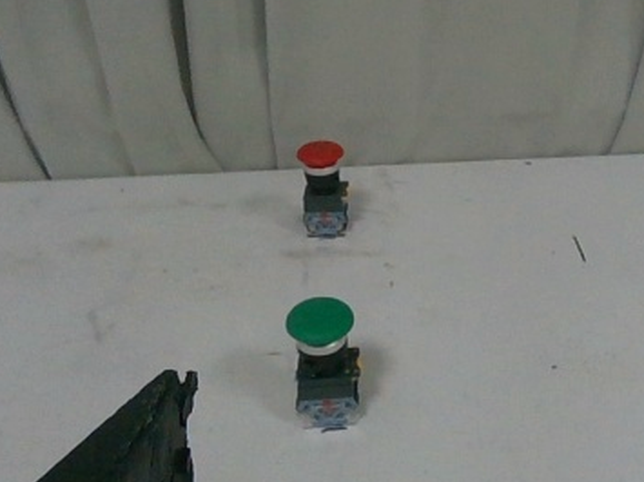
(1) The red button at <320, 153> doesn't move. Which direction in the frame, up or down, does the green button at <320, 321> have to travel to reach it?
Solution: Up.
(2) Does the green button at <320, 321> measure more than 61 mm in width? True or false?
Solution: False.
